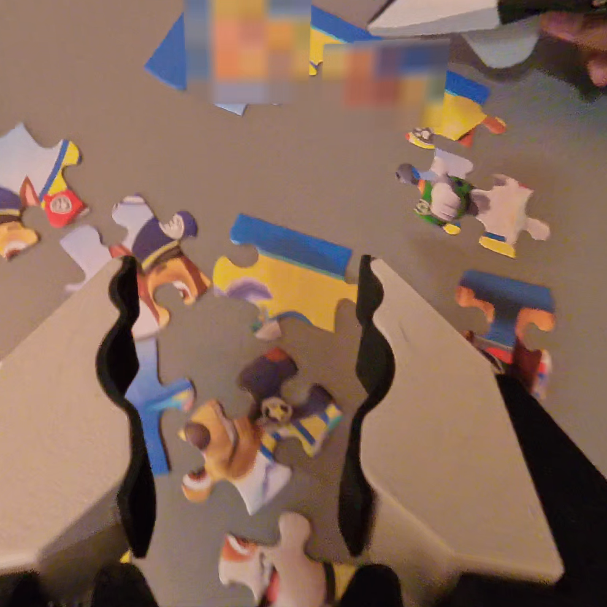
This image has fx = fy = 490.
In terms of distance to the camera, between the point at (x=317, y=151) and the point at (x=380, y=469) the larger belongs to the point at (x=317, y=151).
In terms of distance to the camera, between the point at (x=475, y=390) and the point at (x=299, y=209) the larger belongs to the point at (x=299, y=209).
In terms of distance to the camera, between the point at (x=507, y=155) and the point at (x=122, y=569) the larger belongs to the point at (x=507, y=155).
